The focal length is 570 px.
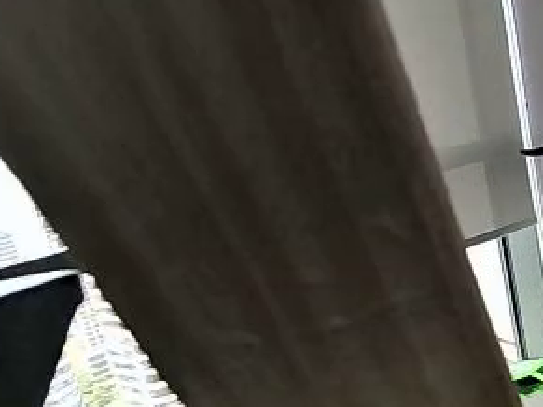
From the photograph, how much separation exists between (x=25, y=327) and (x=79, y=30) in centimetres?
4.4

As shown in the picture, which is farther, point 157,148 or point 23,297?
point 23,297

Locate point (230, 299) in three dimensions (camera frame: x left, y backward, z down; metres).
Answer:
(0.005, -0.067, 0.011)

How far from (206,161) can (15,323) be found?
40 mm

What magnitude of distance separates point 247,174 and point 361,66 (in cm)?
1.5

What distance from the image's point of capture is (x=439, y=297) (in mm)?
65

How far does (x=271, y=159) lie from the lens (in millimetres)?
56

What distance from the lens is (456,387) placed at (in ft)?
0.232

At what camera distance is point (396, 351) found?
0.069 m

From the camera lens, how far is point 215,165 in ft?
0.188

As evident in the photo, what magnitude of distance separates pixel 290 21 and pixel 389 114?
0.48 inches

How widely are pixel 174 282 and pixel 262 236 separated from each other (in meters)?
0.013

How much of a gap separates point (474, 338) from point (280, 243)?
0.093ft

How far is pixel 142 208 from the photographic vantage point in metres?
0.062

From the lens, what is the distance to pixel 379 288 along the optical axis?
0.065 m

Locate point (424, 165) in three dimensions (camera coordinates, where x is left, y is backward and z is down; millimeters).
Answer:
(-16, -59, -4)

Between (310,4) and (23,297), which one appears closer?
(310,4)

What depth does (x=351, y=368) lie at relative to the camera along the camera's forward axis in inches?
2.78

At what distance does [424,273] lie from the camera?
0.064 meters

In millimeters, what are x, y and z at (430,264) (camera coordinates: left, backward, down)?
(-18, -63, 7)
